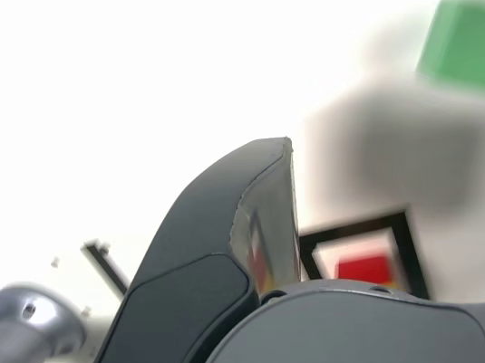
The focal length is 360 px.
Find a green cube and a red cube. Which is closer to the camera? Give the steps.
Green cube: pixel (481, 42), depth ≈ 16.6 cm
Red cube: pixel (368, 270), depth ≈ 28.9 cm
Comparison: 16.6 < 28.9
Answer: green cube
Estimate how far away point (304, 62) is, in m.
0.22
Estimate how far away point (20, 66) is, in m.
0.25
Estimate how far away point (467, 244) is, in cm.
26.6
